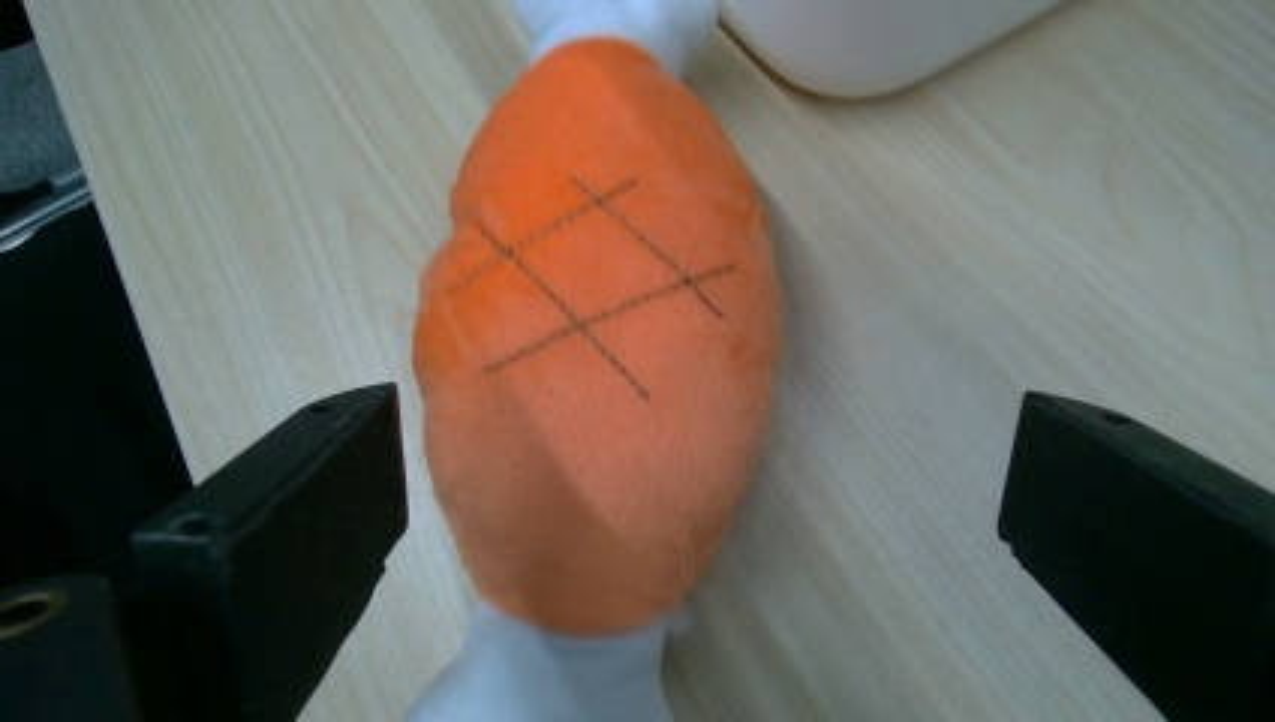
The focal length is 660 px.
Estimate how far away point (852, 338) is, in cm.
16.3
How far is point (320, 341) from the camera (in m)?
0.18
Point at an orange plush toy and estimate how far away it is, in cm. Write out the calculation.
Position in the image: (599, 317)
Edge pixels: (416, 359), (774, 359)
Apparent size = 774 - 416 = 358 px
Physical size ≈ 7.0 cm
Depth = focal length · physical size / apparent size = 660 · 7.0 / 358 = 12.9 cm
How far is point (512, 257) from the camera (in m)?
0.12
